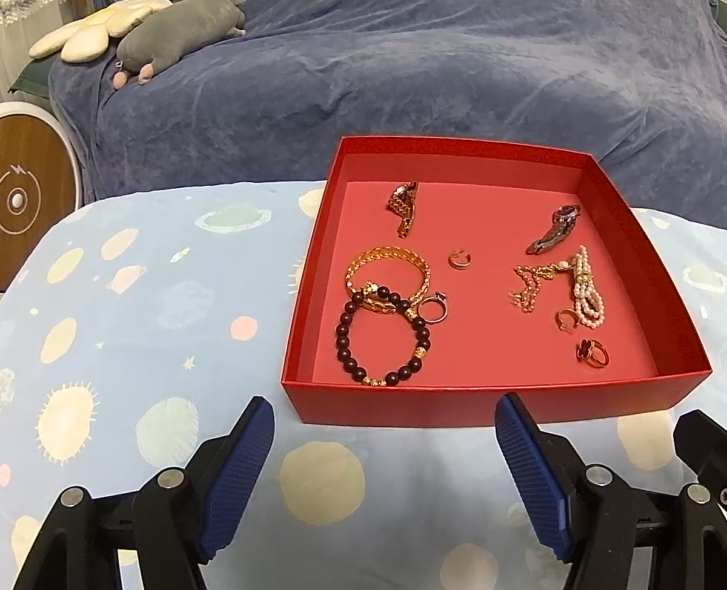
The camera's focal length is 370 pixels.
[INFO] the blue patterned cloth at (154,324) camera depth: 25.2 cm
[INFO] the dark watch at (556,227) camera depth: 28.8 cm
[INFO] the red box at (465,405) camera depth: 16.9 cm
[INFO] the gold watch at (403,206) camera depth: 30.5 cm
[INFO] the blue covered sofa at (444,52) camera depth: 67.4 cm
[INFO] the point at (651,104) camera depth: 59.4 cm
